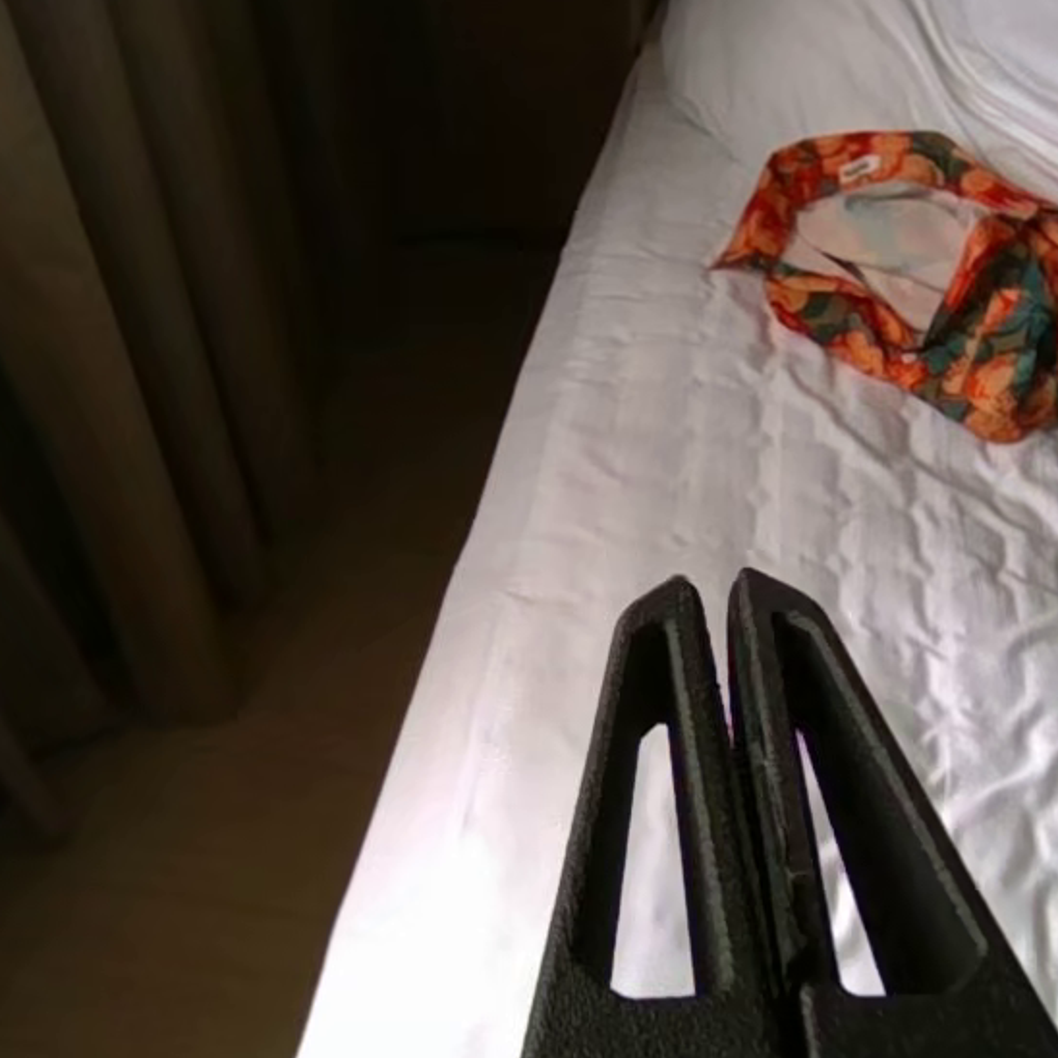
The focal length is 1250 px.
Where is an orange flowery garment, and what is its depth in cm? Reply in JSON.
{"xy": [968, 288], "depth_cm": 103.3}
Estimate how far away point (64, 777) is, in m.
1.569
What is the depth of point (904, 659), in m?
0.891
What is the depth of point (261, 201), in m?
1.740
